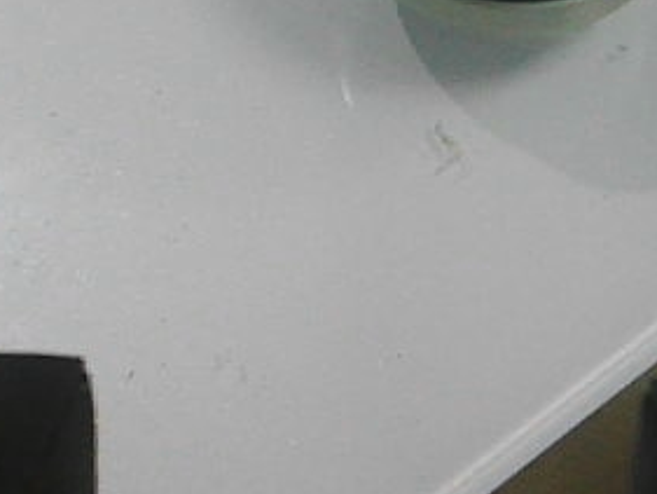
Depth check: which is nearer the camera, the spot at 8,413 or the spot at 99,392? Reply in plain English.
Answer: The spot at 8,413.
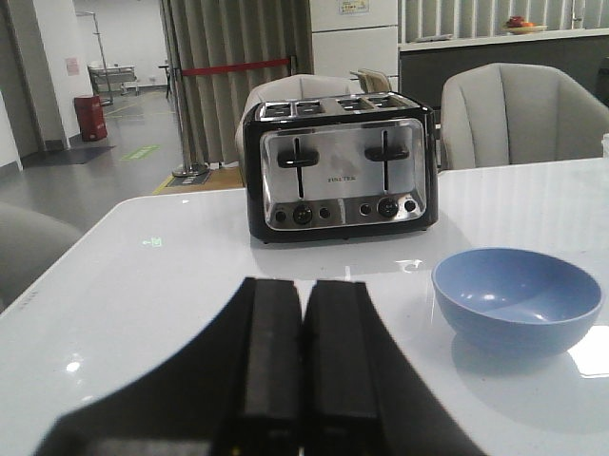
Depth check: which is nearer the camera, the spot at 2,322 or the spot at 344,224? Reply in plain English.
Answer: The spot at 2,322.
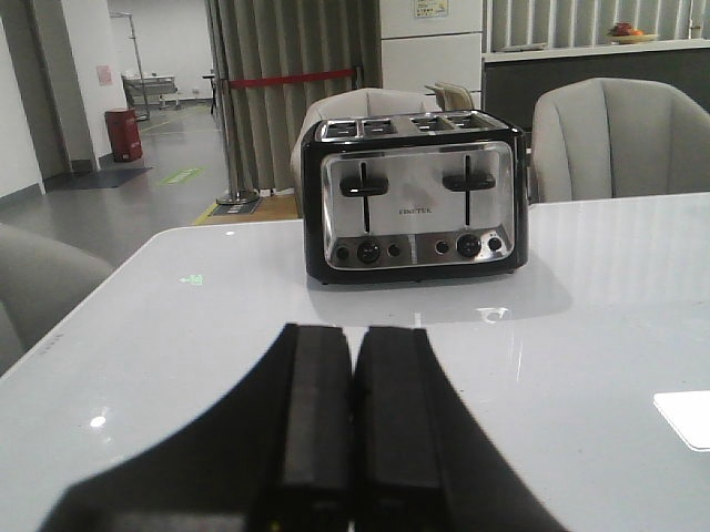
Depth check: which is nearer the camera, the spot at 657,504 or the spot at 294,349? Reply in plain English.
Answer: The spot at 294,349.
